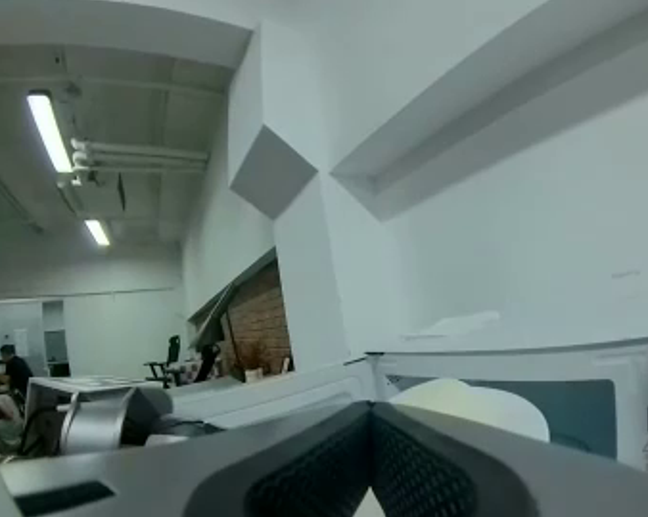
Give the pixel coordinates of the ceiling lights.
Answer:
[52, 134]

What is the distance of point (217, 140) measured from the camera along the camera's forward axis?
8.128ft

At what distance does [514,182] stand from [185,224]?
4.621m

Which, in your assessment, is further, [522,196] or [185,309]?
[185,309]

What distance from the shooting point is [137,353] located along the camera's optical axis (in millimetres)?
4146

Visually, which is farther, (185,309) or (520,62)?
(185,309)

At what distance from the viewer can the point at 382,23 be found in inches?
23.64

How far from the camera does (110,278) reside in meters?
4.263

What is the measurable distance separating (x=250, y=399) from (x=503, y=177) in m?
0.603

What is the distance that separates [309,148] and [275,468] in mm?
832

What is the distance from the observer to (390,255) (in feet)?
2.731

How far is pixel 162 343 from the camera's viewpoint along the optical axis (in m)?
4.382

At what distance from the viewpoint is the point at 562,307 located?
424 millimetres

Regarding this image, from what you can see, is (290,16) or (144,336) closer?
(290,16)

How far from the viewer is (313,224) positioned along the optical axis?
0.848m

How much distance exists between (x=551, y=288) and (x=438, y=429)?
53.8 centimetres

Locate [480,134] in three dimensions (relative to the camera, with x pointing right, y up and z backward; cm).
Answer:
(34.2, 28.4, -56.1)

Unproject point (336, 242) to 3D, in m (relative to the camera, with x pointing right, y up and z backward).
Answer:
(0.032, 0.044, -0.776)
